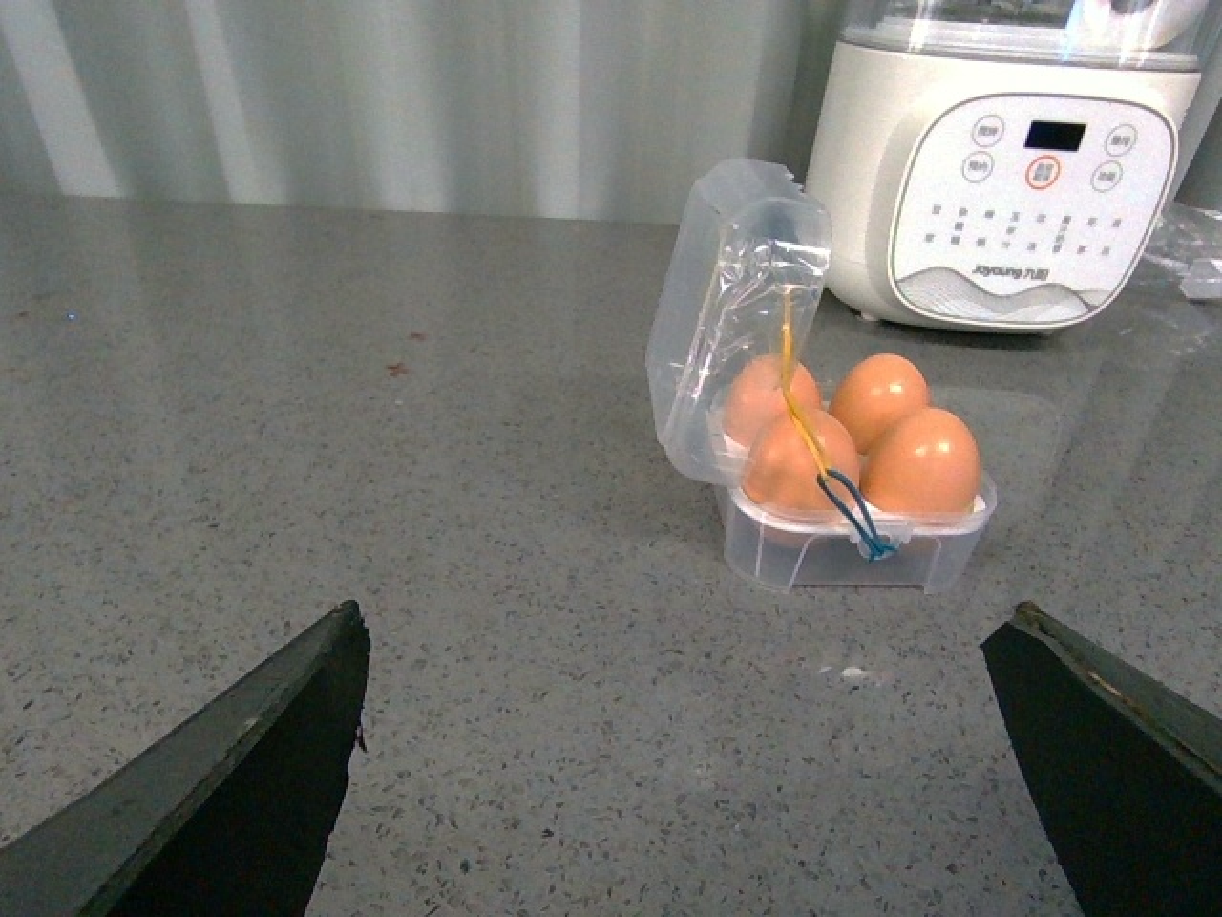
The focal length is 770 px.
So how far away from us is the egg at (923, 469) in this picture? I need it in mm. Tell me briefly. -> Roughly 265 mm from the viewpoint.
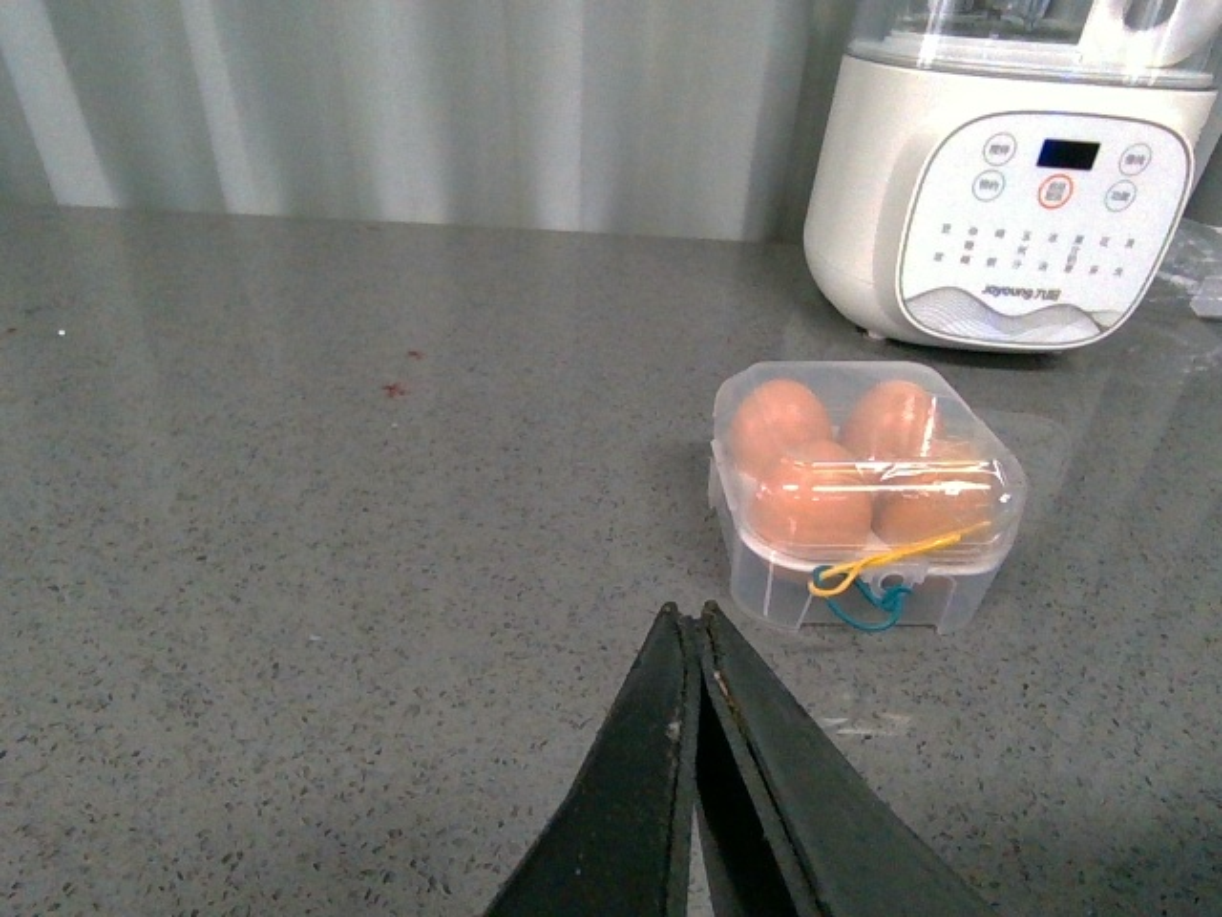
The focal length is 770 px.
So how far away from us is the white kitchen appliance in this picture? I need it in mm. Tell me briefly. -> Roughly 415 mm from the viewpoint.
